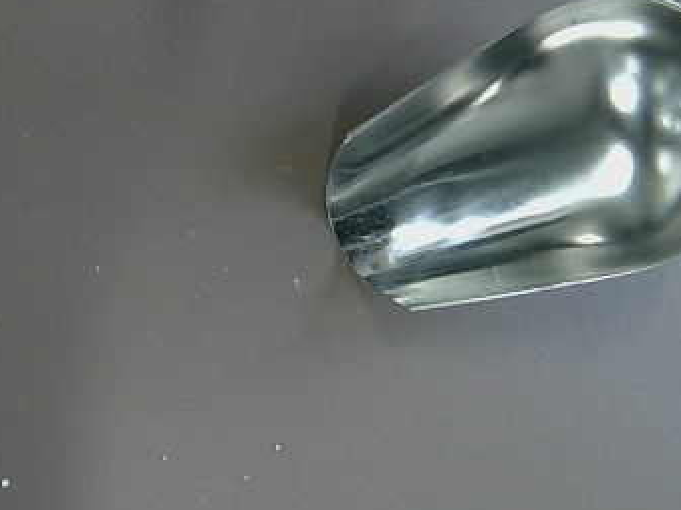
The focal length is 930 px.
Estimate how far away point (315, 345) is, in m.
0.357
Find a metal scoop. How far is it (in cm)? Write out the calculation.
Pixel: (547, 150)
Opposite edges: (584, 1), (644, 266)
Span in the image = sqrt((644 - 584)^2 + (266 - 1)^2) = 272 px
True span ≈ 9.7 cm
Depth = focal length * true span / span in the image = 930 * 9.7 / 272 = 33.2 cm
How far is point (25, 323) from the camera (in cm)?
34.9
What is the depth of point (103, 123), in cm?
35.1
